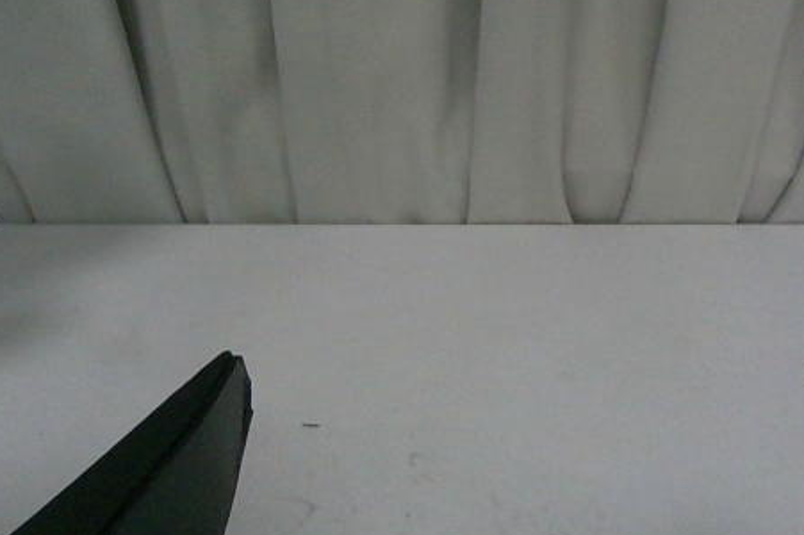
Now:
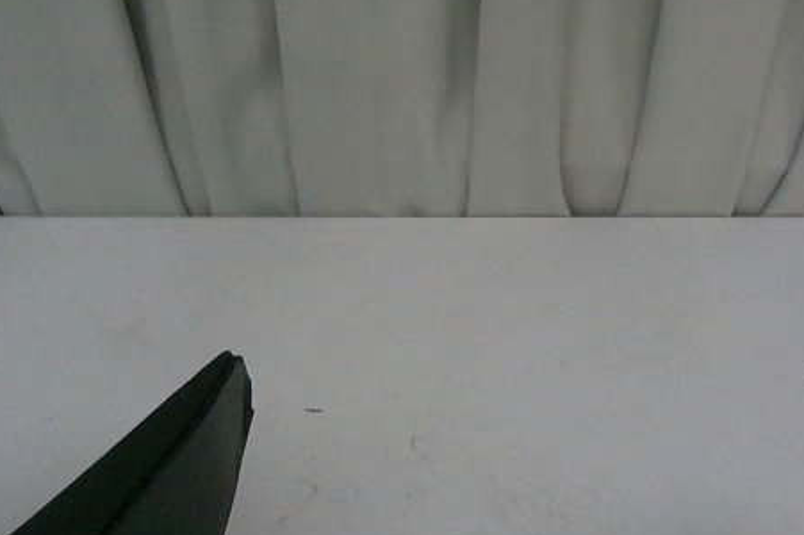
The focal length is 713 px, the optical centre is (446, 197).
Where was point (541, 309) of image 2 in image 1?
[542, 320]
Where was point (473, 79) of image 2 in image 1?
[473, 85]
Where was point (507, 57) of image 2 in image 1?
[508, 64]
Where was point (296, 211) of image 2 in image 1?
[294, 218]
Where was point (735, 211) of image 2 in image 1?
[740, 218]
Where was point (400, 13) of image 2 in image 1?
[399, 18]
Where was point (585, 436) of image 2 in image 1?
[588, 451]
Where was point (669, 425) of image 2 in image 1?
[674, 440]
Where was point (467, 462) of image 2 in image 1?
[468, 479]
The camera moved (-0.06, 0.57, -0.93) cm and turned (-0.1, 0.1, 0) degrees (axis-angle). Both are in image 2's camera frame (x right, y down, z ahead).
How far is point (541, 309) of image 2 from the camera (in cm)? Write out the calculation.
Same point in image 1: (542, 320)
Lens distortion: small
With the camera's turn undone = (542, 320) rotated by (0.1, -0.1, 0) degrees = (541, 319)
Disparity in y = 319 - 309 = 10 px
Pixels from centre = 319 - 197 = 122 px
Depth = (focal length · move down - pixels from centre · move ahead) / disparity = (713 · 0.57 - 122 · (-0.93)) / 10 = (406.41 - (-113.46)) / 10 = 519.87 / 10 = 52.0 cm
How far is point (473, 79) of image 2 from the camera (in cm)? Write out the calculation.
Same point in image 1: (473, 85)
Lens distortion: small
With the camera's turn undone = (473, 85) rotated by (0.1, -0.1, 0) degrees = (472, 84)
Disparity in y = 84 - 79 = 5 px, too small to triangulate
Depth ≈ 53.6 cm
